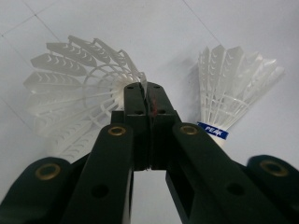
Prompt: What is the depth value of the spot at 46,180? Roughly is fine.
Response: 2in.

Prompt: Let me know the depth of the spot at 215,66. Roughly is fine.
Response: 6in.

Prompt: does the spot at 247,63 sit further than 10in away from the lens
Yes or no?
Response: No.

Prompt: Under 7.2in from the camera, the spot at 157,157? Yes or no?
Response: Yes.

Prompt: Next, the distance between the spot at 157,157 and the spot at 247,63. Roughly is fine.
Response: 4in.

Prompt: Assess if the spot at 200,152 is at a larger distance from the camera than the spot at 262,105. Yes or no?
Response: No.

